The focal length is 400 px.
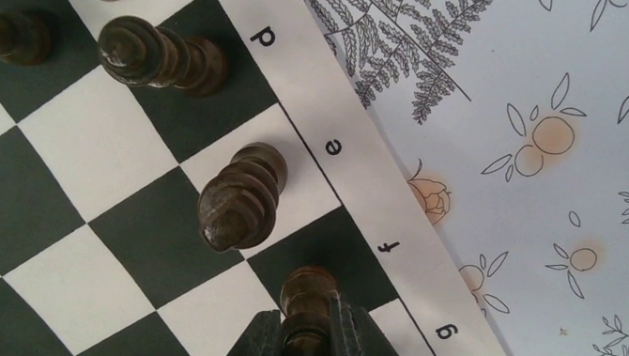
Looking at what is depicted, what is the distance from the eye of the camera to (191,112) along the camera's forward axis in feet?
0.399

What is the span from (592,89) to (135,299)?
0.159 meters

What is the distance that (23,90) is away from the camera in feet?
0.396

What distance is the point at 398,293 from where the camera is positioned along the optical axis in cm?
13.3

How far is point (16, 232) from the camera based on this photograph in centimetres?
13.0

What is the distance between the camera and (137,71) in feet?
0.250

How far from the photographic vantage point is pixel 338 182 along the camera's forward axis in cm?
12.6

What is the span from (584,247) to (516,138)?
44 millimetres

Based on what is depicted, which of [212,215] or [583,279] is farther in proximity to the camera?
[583,279]

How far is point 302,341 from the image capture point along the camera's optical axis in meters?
0.084

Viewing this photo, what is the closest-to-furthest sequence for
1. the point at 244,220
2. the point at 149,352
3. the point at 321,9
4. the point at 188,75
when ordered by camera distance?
the point at 244,220, the point at 188,75, the point at 321,9, the point at 149,352

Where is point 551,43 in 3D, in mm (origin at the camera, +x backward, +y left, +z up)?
(-119, -69, 39)

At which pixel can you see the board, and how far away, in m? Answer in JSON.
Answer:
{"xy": [298, 92], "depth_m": 0.120}

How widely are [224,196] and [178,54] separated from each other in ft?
0.113

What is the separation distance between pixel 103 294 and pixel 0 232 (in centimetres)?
3.9

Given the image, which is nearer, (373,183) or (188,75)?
(188,75)

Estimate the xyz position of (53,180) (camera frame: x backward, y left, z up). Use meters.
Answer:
(-0.126, 0.084, -0.001)

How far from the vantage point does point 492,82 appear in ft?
0.397
